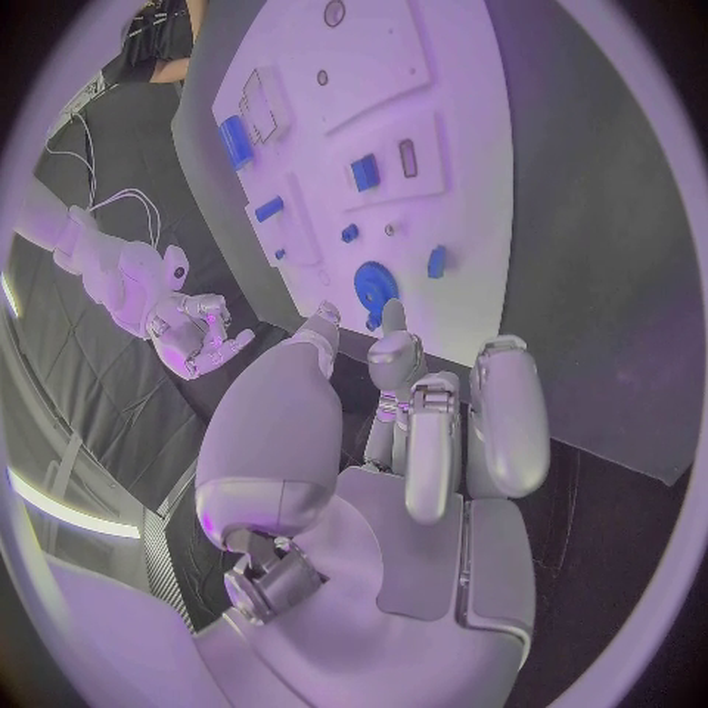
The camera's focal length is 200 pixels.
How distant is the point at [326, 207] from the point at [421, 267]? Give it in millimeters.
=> Roughly 124 millimeters.
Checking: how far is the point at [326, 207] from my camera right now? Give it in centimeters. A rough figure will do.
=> The camera is 21 centimeters from the point at [326, 207].
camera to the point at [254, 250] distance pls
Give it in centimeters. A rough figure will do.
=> It's roughly 41 centimeters from the lens.
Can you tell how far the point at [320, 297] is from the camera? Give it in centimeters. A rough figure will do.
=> About 34 centimeters.
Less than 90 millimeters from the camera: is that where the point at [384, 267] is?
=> No
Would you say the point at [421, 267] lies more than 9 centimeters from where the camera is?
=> Yes
